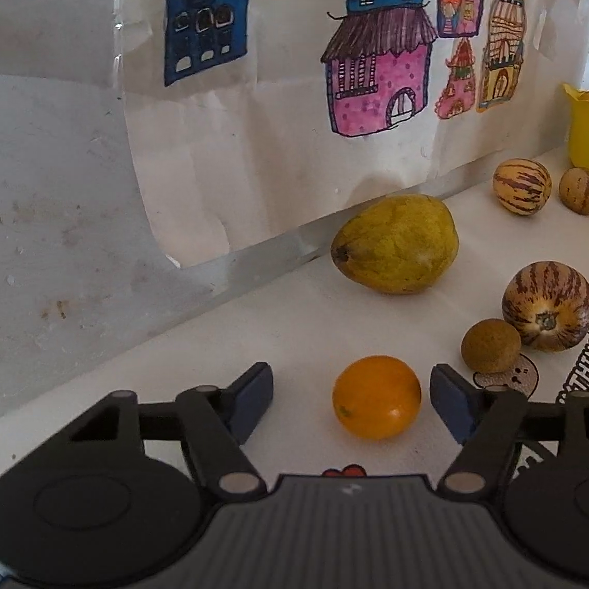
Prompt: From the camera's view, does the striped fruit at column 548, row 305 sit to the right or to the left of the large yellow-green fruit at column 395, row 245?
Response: right

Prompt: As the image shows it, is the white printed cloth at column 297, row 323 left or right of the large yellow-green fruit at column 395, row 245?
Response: left

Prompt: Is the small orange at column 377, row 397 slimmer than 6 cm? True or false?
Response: true

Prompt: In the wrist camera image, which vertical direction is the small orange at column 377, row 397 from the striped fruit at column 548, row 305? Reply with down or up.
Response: down

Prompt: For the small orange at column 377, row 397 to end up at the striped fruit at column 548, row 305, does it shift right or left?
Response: right

